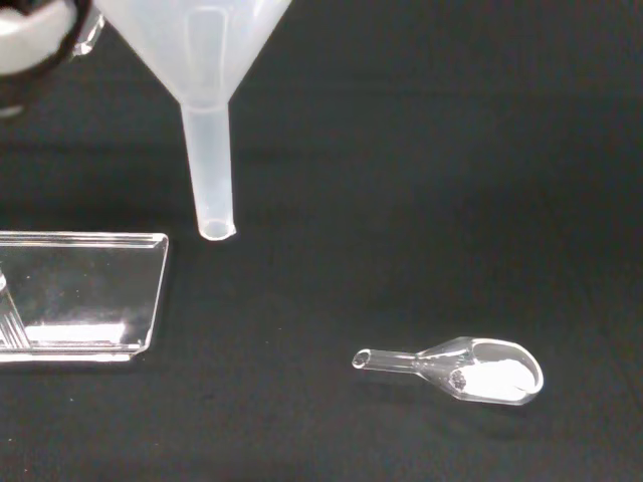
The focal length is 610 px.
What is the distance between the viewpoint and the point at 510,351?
35.7cm

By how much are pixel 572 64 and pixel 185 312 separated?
0.50 meters

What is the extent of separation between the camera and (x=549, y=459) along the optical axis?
1.088 feet

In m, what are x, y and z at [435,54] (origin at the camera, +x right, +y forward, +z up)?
(0.116, 0.646, 0.197)

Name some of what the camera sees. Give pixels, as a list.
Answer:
- translucent white funnel (206, 90)
- clear plastic test-tube rack (81, 291)

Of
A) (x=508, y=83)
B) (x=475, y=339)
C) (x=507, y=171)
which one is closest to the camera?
(x=475, y=339)

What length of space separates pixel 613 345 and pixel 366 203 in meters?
0.19

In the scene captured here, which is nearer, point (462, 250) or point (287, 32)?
point (462, 250)

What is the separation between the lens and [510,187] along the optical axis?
1.629 feet

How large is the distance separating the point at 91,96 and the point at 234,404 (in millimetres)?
334

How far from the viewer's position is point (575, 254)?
0.45 m

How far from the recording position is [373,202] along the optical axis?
470 millimetres

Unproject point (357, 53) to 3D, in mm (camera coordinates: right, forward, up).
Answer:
(34, 635, 195)

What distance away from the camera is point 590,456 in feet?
1.10

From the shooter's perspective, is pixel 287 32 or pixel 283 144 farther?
pixel 287 32

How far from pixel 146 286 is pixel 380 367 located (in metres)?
0.16

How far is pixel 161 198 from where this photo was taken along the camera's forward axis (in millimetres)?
456

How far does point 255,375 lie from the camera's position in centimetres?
35.4
